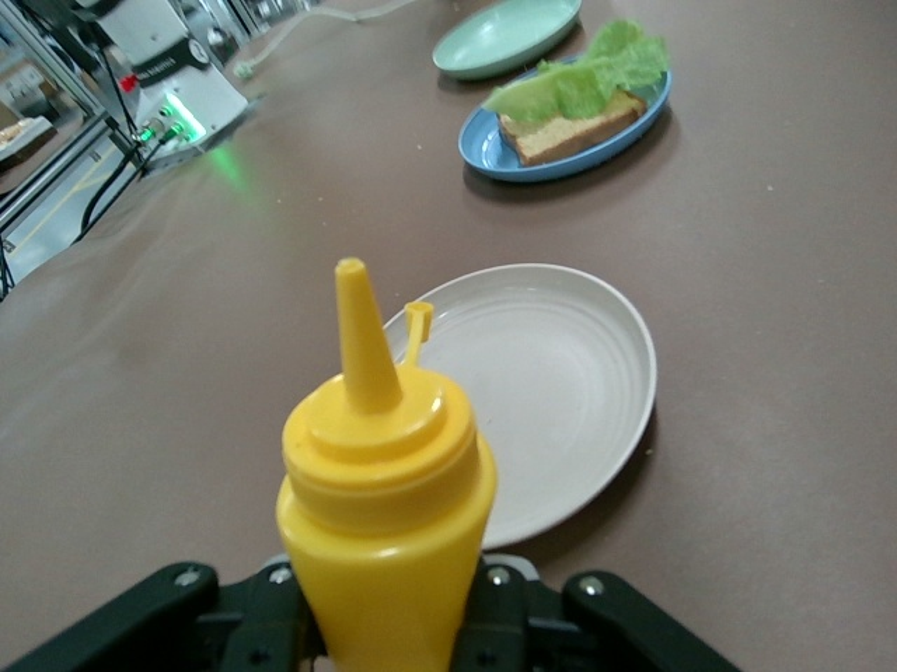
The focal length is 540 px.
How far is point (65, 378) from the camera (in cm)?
57.9
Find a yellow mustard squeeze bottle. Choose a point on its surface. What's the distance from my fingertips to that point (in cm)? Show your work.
Where the fingertips would meet: pixel (416, 536), depth ≈ 16.4 cm
Yellow mustard squeeze bottle: pixel (383, 497), depth ≈ 9.5 cm
Forward = object depth − fingertip depth = 9.5 − 16.4 = -6.9 cm
Right of the fingertips ≈ -0.1 cm
Down from the fingertips ≈ -3.2 cm
Straight-line distance = √(forward² + right² + down²) = √((-6.9)² + (-0.1)² + (-3.2)²) = 7.6 cm
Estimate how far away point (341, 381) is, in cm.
11.1
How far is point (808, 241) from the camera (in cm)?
32.3
